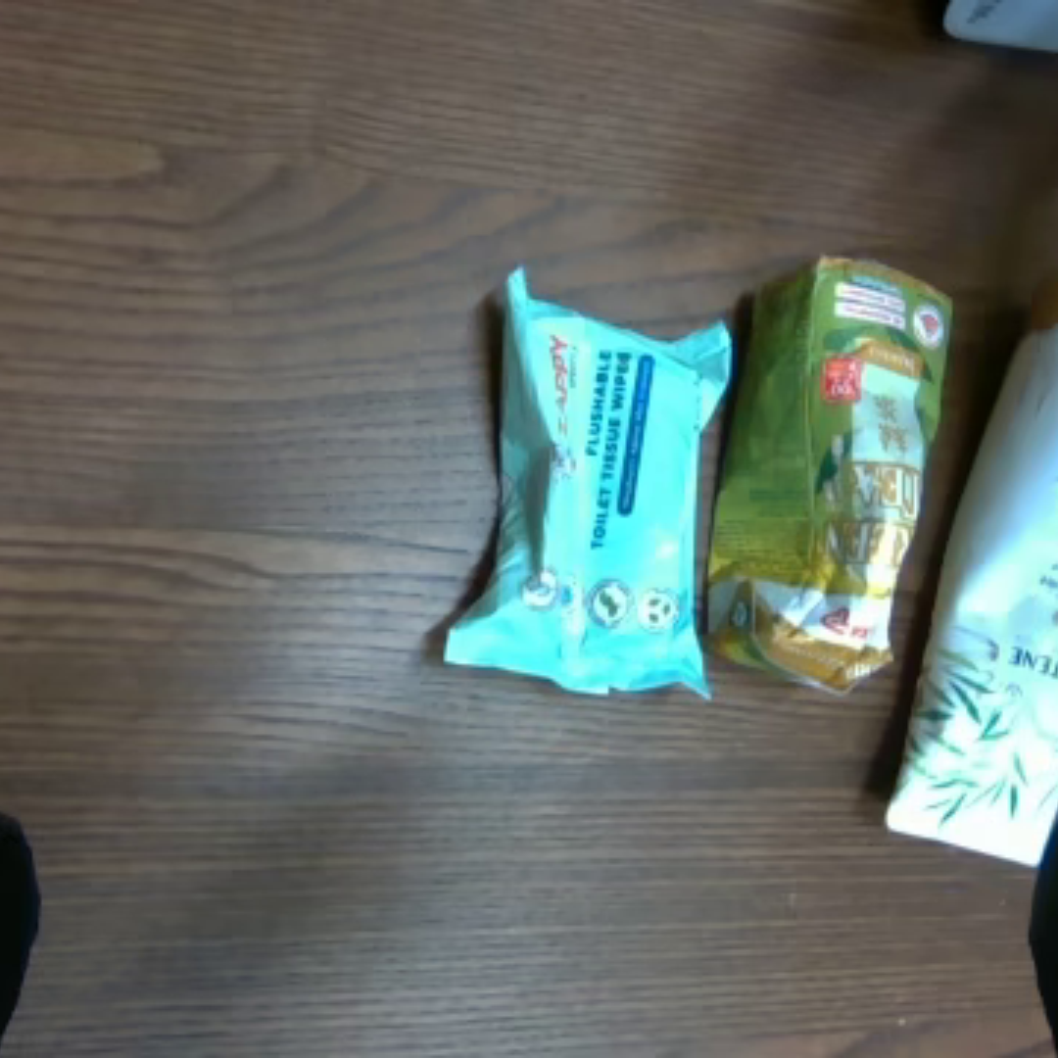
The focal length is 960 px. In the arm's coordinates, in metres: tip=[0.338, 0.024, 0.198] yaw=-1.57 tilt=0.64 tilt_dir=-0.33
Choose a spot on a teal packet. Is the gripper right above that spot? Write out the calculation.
Teal packet: pixel (583, 615)
Going straight down, the gripper lands at: (351, 735)
Offset right in the image ≈ 0.065 m
Offset up in the image ≈ 0.037 m
Image right, in the arm's axes = (cos(yaw), sin(yaw)) = (cos(-1.57), sin(-1.57)) = (0.001, -1.000)
Image up, in the arm's axes = (-sin(yaw), cos(yaw)) = (1.000, 0.001)
Move = offset right · image right + offset up · image up = 0.065 · (0.001, -1.000) + 0.037 · (1.000, 0.001) = (0.037, -0.065) m
New position = tip + move = (0.338, 0.024) + (0.037, -0.065) = (0.375, -0.041) m
Distance to move = √(0.037² + (-0.065)²) = 0.075 m
Lined up (within 0.02 m)? 0.075 ≥ 0.02, so no
